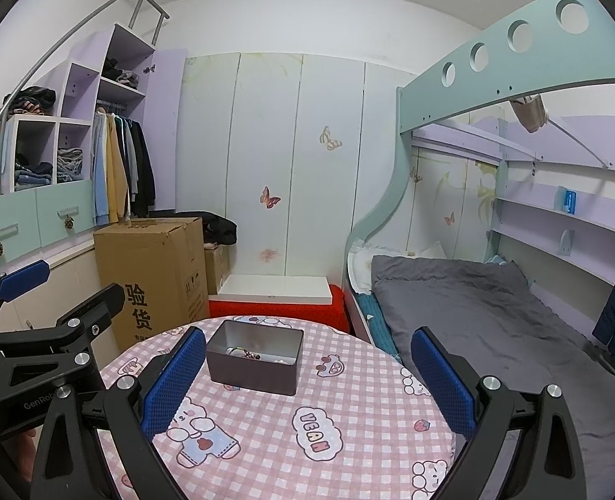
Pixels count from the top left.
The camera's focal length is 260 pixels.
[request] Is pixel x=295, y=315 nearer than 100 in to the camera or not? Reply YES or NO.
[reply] YES
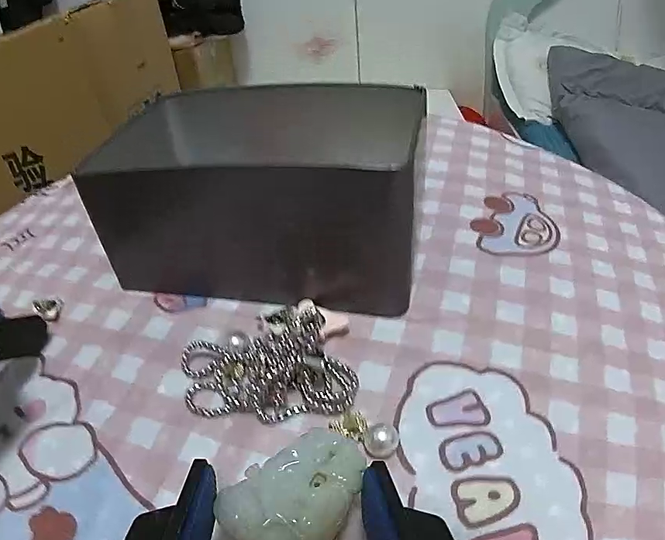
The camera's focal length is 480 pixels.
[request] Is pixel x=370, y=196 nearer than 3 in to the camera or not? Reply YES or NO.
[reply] NO
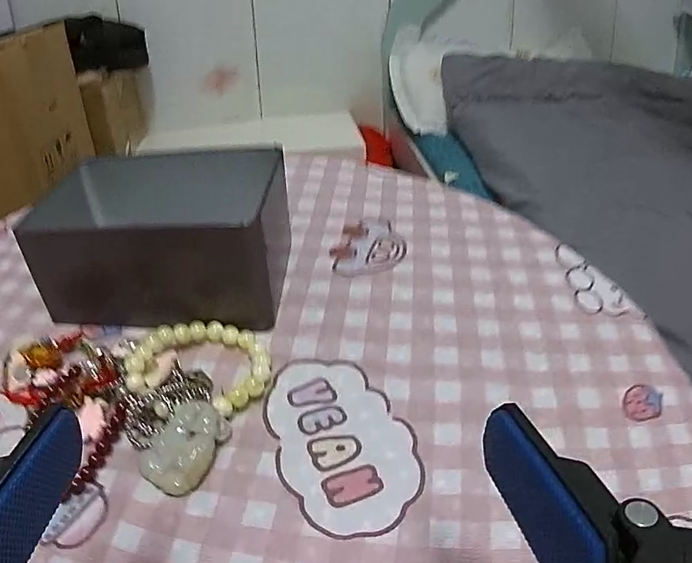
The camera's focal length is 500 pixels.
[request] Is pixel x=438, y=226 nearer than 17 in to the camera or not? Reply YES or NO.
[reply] YES
